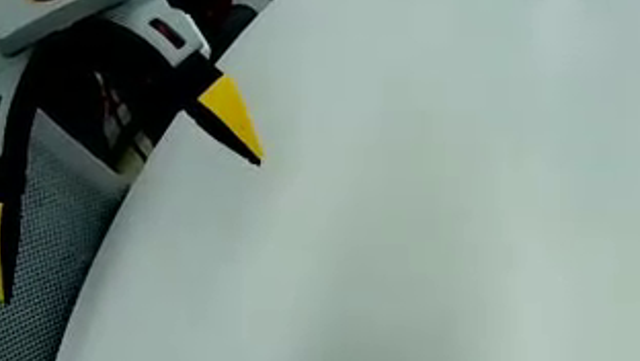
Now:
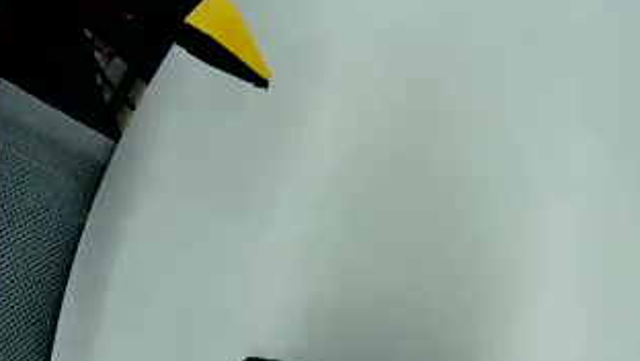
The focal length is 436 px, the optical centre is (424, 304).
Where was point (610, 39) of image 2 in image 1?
[584, 107]
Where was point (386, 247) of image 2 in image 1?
[380, 290]
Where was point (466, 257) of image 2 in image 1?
[453, 300]
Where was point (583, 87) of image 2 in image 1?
[559, 150]
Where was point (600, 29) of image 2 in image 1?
[575, 98]
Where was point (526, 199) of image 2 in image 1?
[506, 250]
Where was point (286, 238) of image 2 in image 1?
[288, 280]
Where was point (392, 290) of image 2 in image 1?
[385, 328]
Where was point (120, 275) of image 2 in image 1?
[125, 305]
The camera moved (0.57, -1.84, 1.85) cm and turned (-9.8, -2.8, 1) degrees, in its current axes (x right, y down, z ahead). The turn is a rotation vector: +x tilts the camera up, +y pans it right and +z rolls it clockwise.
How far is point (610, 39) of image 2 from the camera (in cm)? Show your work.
Match in image 1: (584, 107)
Lens distortion: too large to triangulate
Estimated depth ~ 22.5 cm
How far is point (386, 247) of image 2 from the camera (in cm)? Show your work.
Match in image 1: (380, 290)
Lens distortion: small
With the camera's turn undone = (380, 290) rotated by (9.8, 2.8, -1) degrees = (400, 215)
Shift in y = 215 - 247 = -32 px
Pixels from centre = 215 - 304 = -89 px
Depth = (focal length * move down - pixels from centre * move ahead) / shift = (436 * (-1.84) - (-89) * 1.85) / (-32) = (-802.24 - (-164.65)) / (-32) = -637.59 / (-32) = 19.9 cm
